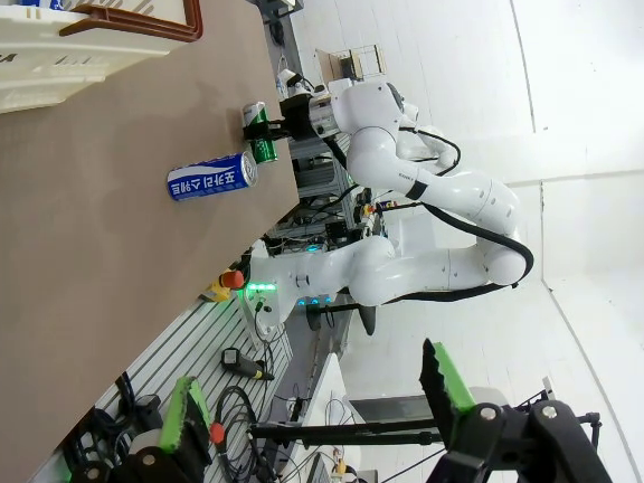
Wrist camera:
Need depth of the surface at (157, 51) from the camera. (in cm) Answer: about 32.1 centimetres
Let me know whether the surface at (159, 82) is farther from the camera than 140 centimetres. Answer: nope
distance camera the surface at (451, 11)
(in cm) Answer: about 347.2 centimetres
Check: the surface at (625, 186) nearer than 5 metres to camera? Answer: yep
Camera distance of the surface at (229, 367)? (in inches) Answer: about 36.1 inches
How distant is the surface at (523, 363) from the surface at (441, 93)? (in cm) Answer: about 271.4 centimetres
